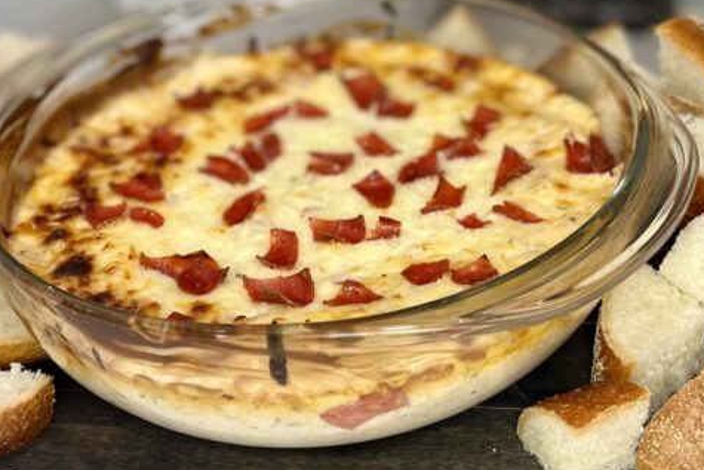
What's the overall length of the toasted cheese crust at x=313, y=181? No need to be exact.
21 cm.

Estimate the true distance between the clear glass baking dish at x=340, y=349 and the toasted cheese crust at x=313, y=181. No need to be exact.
13 cm.

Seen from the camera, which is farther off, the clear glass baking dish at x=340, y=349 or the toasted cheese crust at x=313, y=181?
The toasted cheese crust.

